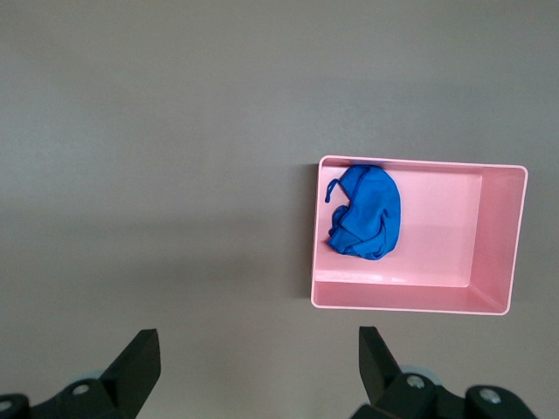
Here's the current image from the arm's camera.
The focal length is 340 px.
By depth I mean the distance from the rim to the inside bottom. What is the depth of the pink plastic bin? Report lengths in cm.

10 cm

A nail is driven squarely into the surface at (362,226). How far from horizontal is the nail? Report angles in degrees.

65°

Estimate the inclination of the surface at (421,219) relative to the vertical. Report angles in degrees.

89°

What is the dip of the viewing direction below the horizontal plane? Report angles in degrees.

83°

